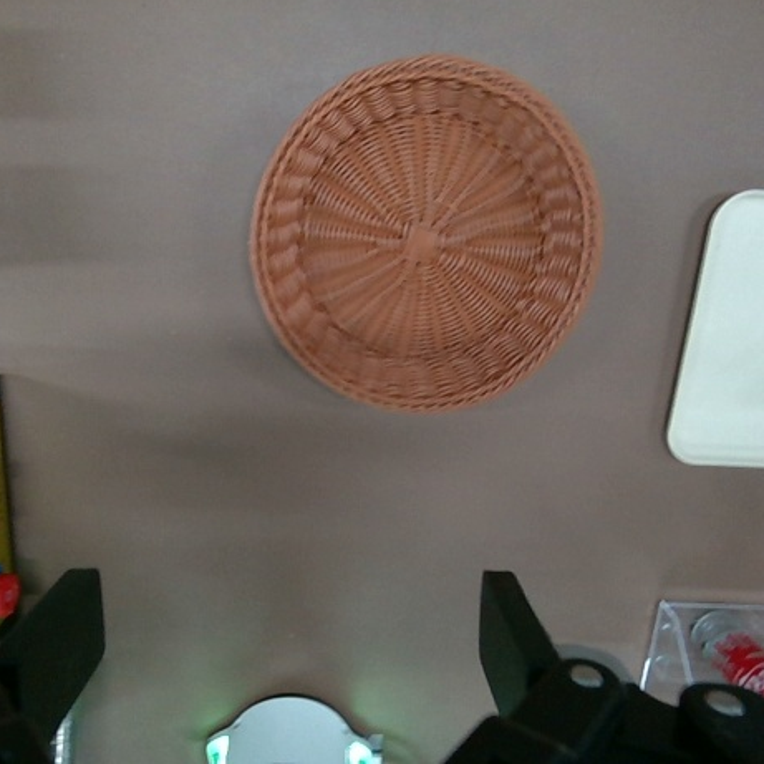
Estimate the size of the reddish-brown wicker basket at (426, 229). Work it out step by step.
True span ≈ 29.2 cm
Edge pixels: (370, 403), (482, 65)
Span in the image = √((482 − 370)² + (403 − 65)²) = 356 px
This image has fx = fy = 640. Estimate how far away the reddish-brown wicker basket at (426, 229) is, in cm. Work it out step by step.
Distance from the camera = focal length × true span / span in the image = 640 × 29.2 / 356 = 52.5 cm
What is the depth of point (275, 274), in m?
0.559
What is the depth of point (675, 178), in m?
0.580
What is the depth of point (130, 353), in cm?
62.1
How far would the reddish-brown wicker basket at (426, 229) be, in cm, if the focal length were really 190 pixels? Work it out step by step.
Distance from the camera = focal length × true span / span in the image = 190 × 29.2 / 356 = 15.6 cm
